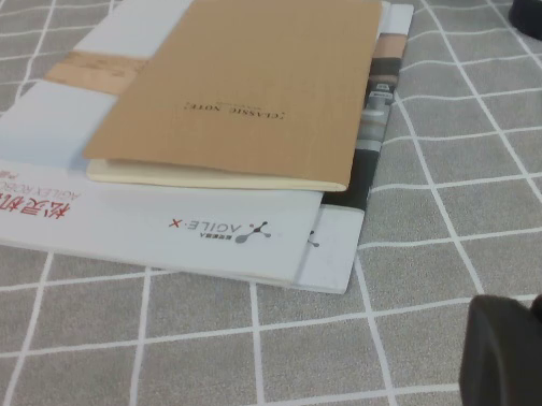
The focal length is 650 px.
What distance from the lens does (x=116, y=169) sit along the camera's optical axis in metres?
0.351

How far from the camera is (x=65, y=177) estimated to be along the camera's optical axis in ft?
1.182

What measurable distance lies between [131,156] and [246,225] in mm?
76

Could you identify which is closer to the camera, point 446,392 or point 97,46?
point 446,392

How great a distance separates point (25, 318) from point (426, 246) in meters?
0.185

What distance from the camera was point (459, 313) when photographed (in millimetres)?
273

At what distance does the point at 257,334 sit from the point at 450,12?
1.044 ft

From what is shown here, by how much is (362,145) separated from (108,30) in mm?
240

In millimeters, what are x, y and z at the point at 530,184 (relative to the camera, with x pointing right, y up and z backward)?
(131, 10, -332)

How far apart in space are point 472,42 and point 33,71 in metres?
0.306

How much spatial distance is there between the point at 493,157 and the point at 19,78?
31.9 cm

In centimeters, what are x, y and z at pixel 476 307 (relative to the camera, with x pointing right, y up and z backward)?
(3.5, -1.8, -11.1)

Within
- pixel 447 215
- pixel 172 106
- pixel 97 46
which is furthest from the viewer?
pixel 97 46

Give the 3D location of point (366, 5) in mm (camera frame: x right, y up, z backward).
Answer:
(68, 141, -467)

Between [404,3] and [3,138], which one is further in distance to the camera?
[404,3]

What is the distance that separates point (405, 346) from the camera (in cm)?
26.2

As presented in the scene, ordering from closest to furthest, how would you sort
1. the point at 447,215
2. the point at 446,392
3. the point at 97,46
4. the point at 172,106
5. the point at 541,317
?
the point at 541,317
the point at 446,392
the point at 447,215
the point at 172,106
the point at 97,46

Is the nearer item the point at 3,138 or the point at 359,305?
the point at 359,305

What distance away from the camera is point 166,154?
345 mm

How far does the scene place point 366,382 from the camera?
25.1cm

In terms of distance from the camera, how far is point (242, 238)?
1.022 ft

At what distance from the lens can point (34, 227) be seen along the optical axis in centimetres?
33.3

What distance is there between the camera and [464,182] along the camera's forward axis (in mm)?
337
